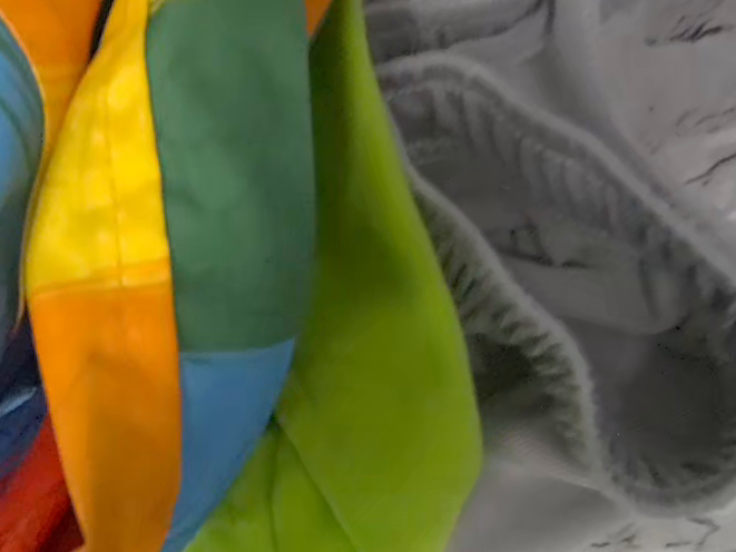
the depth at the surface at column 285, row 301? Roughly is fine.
It's 4 in away.
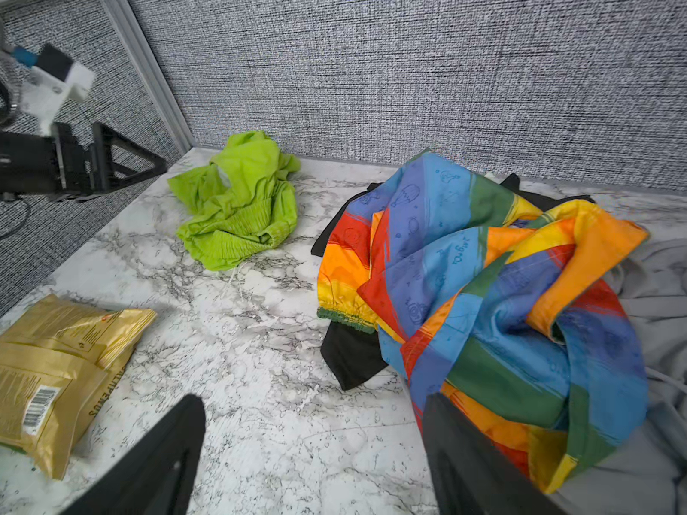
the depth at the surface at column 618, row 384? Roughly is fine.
It's 11 in away.
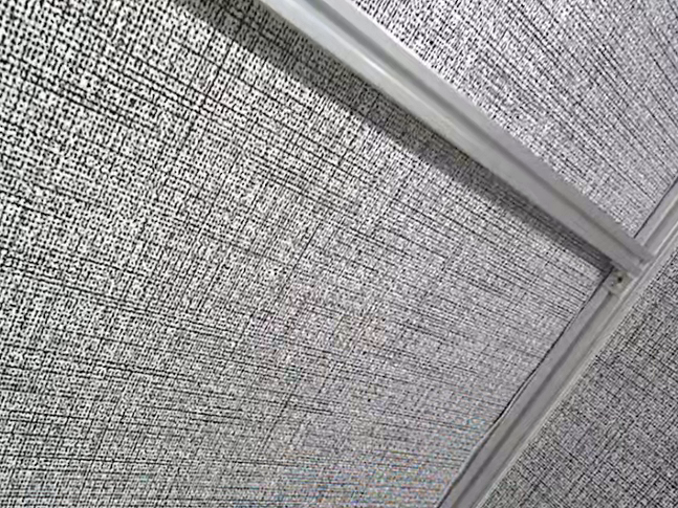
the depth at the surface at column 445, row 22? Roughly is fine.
It's 23 in away.
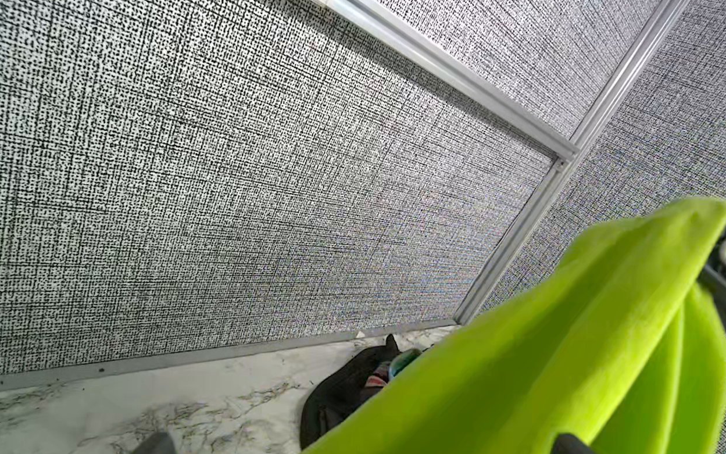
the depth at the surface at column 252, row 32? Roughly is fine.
It's 16 in away.
